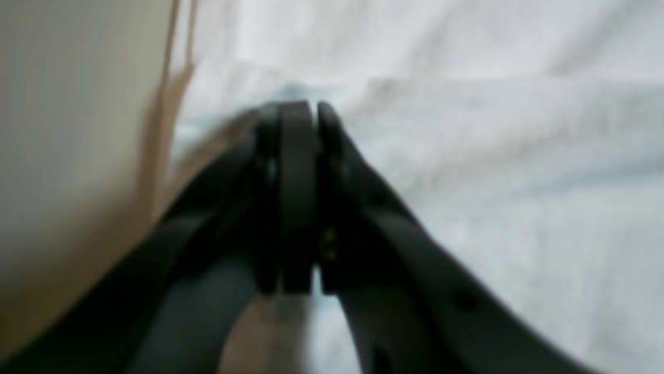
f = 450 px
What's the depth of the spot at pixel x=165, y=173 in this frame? 0.119 metres
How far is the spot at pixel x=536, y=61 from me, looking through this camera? 0.119 metres
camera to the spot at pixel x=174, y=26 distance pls 0.119 metres
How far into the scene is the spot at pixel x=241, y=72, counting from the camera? 0.120 metres
